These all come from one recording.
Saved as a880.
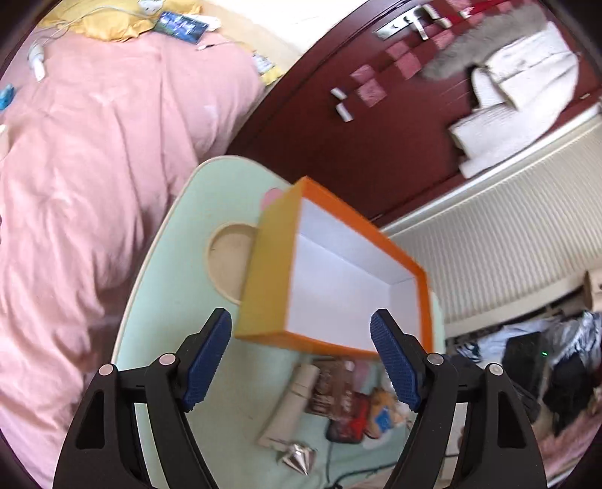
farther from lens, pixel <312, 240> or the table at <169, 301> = Pixel <312, 240>
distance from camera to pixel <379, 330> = 9.7cm
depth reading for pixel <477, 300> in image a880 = 59.3cm
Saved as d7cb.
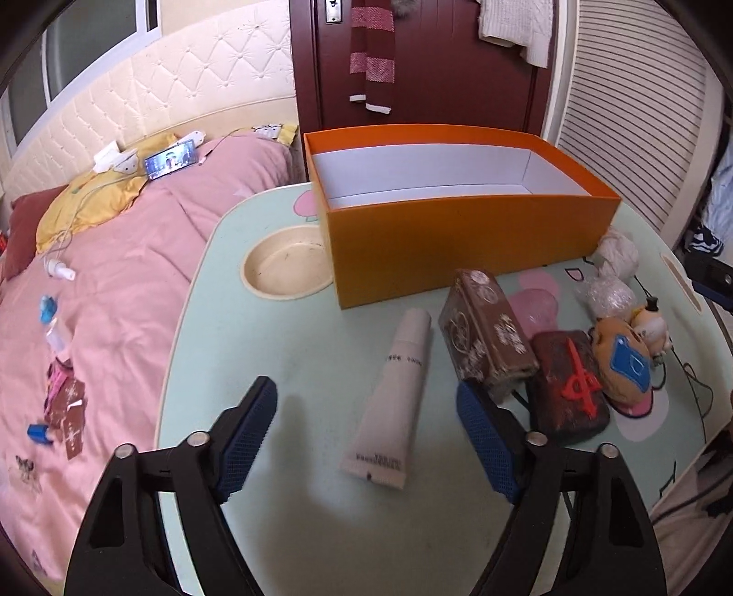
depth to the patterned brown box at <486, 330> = 10.8cm
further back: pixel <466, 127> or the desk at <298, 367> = Pixel <466, 127>
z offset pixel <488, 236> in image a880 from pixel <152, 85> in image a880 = 39.1cm
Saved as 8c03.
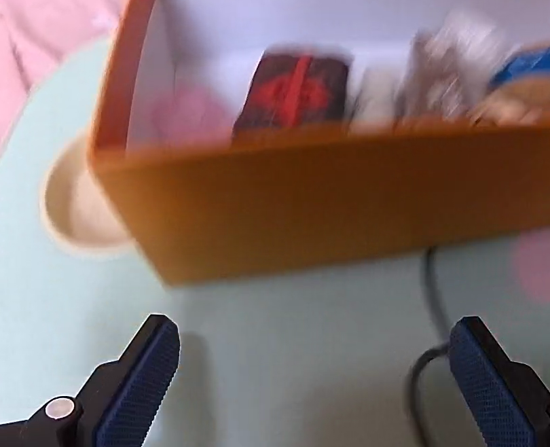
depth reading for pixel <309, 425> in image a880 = 17.3cm
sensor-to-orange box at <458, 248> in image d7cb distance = 14.6cm
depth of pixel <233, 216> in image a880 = 21.0cm
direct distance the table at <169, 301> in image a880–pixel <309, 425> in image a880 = 16.7cm
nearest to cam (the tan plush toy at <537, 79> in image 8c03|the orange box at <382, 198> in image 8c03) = The orange box
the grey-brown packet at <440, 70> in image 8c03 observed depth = 13.5cm
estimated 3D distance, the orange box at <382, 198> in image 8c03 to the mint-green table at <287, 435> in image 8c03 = 7.5cm
